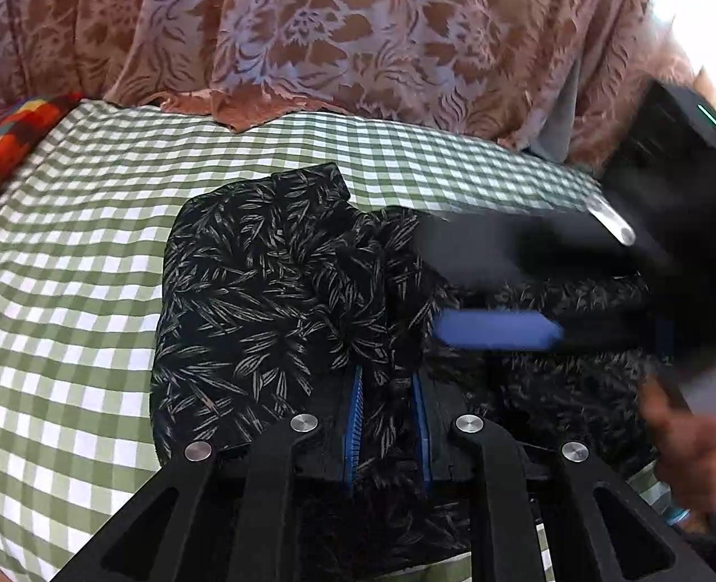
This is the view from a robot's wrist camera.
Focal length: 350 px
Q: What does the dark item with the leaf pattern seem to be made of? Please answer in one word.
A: Fabric
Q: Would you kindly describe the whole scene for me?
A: A dark garment with a pale leaf pattern is spread on a green and white checked cloth, with the black and blue jaws of a gripper reaching over it. Another black and blue gripper is blurred at the right, near part of a hand. Brownish-pink fabric with a floral pattern hangs along the back.
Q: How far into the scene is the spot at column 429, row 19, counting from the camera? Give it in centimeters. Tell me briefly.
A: 37.6 cm.
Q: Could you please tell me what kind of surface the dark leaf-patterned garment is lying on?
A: It is lying on a green and white checked cloth that looks like a bed sheet.
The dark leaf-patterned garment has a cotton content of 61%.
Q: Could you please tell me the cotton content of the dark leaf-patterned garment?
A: It is 61% cotton.
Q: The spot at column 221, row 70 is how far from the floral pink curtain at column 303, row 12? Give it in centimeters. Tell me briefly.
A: Around 14.8 cm, point to point.
